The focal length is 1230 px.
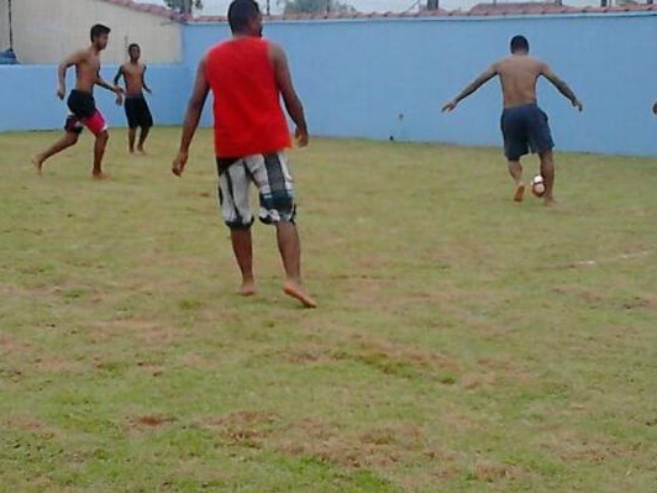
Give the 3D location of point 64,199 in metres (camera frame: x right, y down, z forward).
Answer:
(-2.63, -0.47, 12.26)

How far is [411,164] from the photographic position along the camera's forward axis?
1706cm

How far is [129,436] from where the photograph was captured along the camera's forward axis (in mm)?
4772

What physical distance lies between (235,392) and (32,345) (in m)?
1.38

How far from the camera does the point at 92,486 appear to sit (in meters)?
4.25

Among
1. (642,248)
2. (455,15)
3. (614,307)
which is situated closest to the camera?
(614,307)

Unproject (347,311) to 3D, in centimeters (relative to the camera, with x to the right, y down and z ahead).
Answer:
(11, 38, 717)

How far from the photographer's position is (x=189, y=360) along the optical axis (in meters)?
5.97

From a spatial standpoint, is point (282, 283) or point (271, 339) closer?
point (271, 339)

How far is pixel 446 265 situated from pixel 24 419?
4.37 m

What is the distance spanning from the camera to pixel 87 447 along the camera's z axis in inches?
183

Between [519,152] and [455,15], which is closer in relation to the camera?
[519,152]

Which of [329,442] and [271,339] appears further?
[271,339]

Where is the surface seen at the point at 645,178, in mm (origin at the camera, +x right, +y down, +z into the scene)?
(3863, -833, 15141)

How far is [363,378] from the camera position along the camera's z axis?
5687 mm

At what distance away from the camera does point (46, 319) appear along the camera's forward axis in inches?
270

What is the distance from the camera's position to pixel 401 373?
580 centimetres

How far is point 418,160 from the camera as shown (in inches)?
705

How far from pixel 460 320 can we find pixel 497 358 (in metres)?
0.90

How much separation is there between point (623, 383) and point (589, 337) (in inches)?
35.8

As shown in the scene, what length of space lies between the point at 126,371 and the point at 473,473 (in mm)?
1986

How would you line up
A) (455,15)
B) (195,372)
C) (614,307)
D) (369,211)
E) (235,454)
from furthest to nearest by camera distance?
(455,15)
(369,211)
(614,307)
(195,372)
(235,454)

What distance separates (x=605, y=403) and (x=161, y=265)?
4.12 meters
